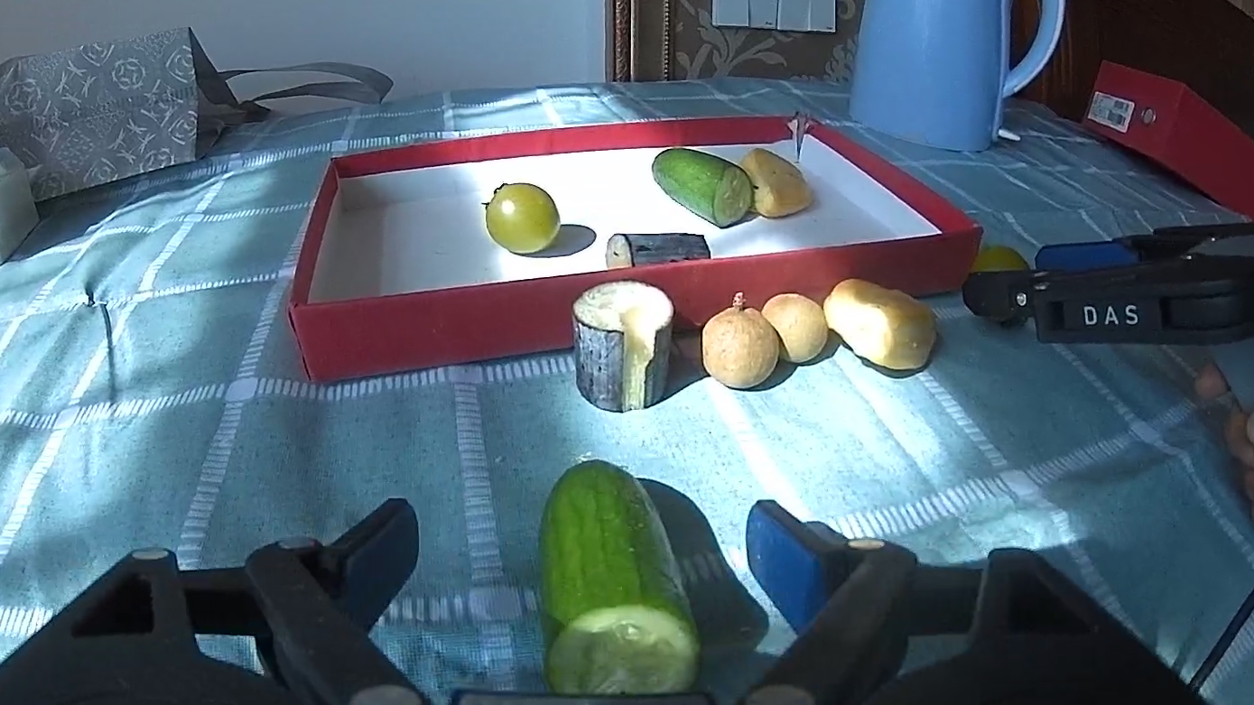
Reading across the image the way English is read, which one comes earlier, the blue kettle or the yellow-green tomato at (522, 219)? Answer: The yellow-green tomato.
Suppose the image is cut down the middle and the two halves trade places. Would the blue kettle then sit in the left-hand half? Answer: Yes.
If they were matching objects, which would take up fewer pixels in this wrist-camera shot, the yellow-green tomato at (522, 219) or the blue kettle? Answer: The blue kettle.
